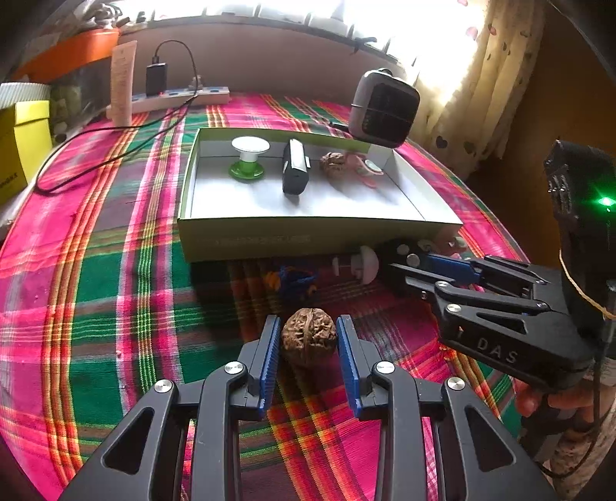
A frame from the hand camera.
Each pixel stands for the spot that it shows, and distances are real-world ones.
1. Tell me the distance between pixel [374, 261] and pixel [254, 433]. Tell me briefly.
Best guess: 12.4 centimetres.
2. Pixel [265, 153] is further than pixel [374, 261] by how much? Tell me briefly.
Just about 8.4 centimetres.
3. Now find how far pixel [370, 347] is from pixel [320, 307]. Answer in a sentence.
It's about 5.6 centimetres.
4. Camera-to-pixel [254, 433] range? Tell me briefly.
Roughly 9.0 centimetres.
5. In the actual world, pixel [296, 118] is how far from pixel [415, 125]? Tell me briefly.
About 57.6 centimetres, straight-line.
